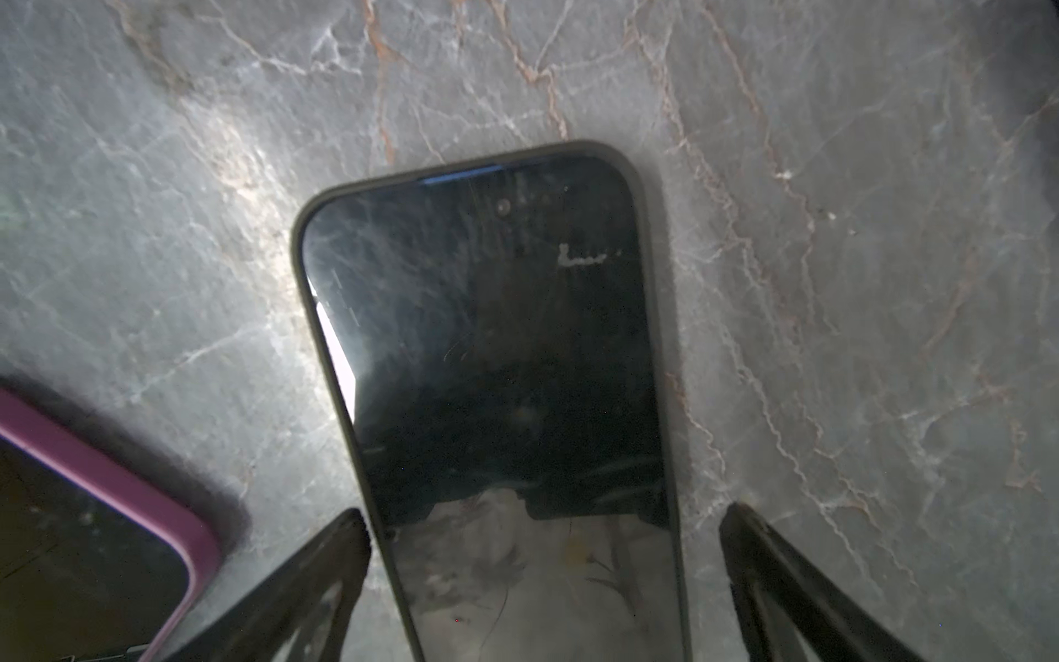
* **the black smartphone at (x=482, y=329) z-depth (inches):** 3.3
